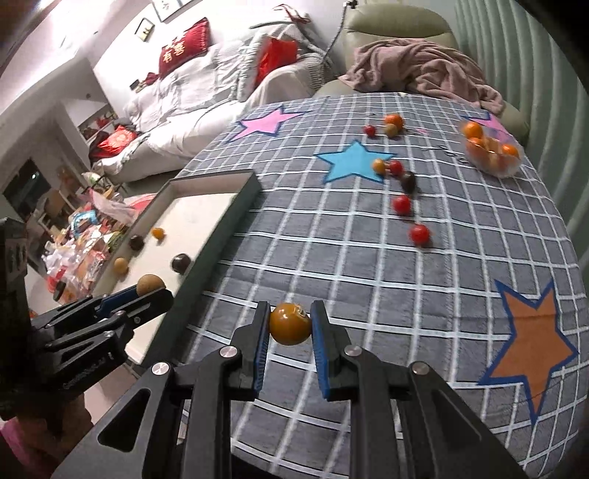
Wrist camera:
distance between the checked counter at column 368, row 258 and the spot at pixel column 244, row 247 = 6 inches
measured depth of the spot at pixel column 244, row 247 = 10 inches
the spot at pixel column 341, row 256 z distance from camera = 9 inches
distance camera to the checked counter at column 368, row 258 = 8 inches
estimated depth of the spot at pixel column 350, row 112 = 17 inches
